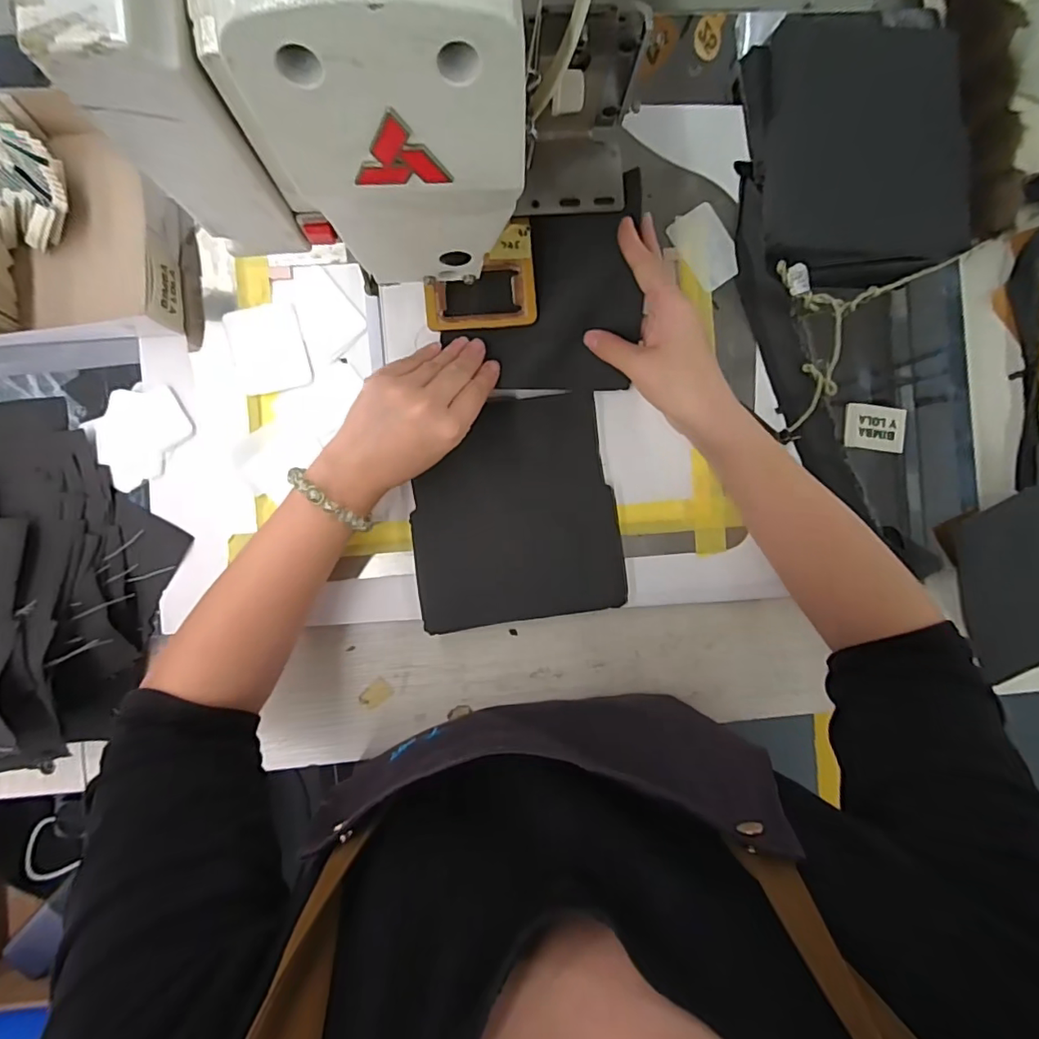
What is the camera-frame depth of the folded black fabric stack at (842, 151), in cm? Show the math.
Opposite edges: (856, 13), (856, 287)
Physical size across the view: about 20.7 cm
Apparent size = 287 - 13 = 274 px
Focal length: about 530 px
Distance from the camera = focal length * physical size / apparent size = 530 * 20.7 / 274 = 40.0 cm
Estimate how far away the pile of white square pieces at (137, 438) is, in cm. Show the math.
Opposite edges: (97, 460), (182, 404)
Physical size across the view: about 7.6 cm
Apparent size = sqrt((182 - 97)^2 + (460 - 404)^2) = 102 px
Distance from the camera = focal length * physical size / apparent size = 530 * 7.6 / 102 = 39.5 cm
